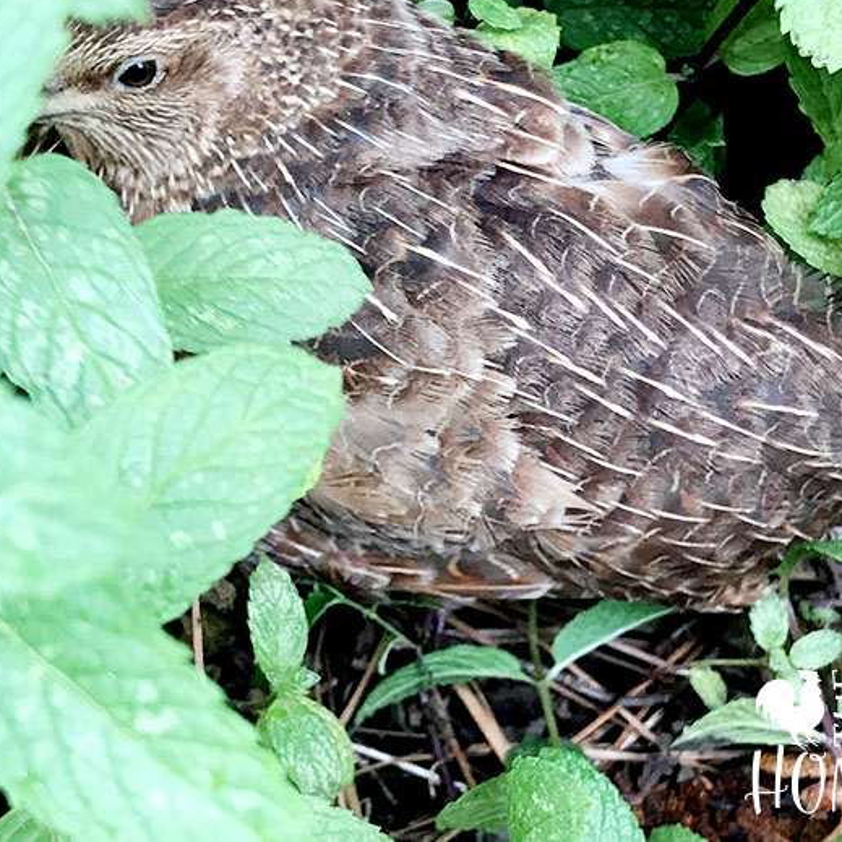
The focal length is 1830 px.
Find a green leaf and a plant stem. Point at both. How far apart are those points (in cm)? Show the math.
Green leaf: pixel (213, 459), depth ≈ 21.1 cm
Plant stem: pixel (542, 675), depth ≈ 37.1 cm
Difference in the image plane ≈ 6.8 cm
Depth difference = 37.1 - 21.1 = 16.0 cm
Total distance = √(difference in the image plane² + depth difference²) = √(6.8² + 16.0²) = 17.4 cm
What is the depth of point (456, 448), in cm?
32.4
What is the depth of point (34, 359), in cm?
22.0
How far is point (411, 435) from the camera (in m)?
0.323
